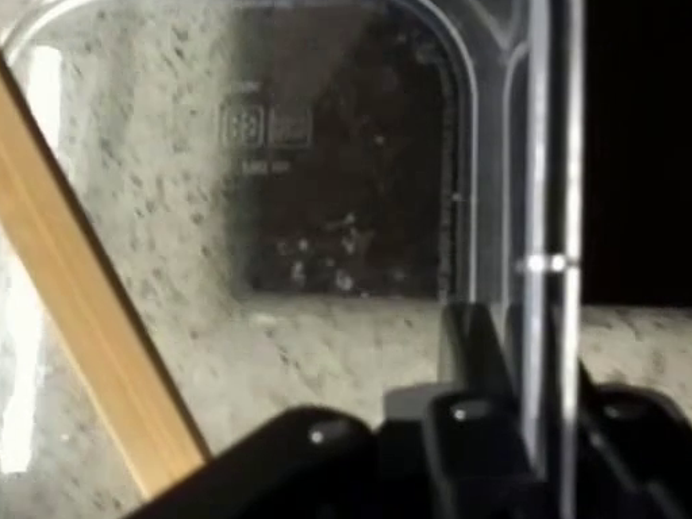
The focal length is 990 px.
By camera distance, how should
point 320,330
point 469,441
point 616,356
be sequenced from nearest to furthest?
point 469,441 < point 616,356 < point 320,330

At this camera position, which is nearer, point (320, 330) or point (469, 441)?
point (469, 441)

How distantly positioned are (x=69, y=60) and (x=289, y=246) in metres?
0.109

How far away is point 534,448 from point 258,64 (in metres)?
0.233

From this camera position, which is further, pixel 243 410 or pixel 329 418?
pixel 243 410

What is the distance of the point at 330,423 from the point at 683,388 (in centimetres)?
19.3

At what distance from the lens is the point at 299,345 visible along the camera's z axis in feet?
1.052

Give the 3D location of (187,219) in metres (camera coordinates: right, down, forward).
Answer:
(-0.054, -0.014, 0.337)

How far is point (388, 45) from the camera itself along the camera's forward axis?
33.0 centimetres

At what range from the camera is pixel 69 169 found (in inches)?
13.83

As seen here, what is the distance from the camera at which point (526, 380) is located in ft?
0.445

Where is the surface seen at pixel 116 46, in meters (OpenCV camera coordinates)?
(-0.082, -0.076, 0.353)

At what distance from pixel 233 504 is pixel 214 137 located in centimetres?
24.5

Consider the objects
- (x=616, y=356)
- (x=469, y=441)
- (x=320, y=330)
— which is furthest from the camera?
(x=320, y=330)

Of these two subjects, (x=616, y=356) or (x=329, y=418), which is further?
(x=616, y=356)

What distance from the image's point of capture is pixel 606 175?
1136 millimetres

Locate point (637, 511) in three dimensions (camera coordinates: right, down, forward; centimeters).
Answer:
(3.4, 2.9, 11.6)

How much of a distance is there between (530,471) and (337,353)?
20.9 cm

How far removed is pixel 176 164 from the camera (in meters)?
0.341

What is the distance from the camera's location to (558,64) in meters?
0.137

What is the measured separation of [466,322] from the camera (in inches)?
6.17

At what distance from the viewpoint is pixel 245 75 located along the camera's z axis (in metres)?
0.341
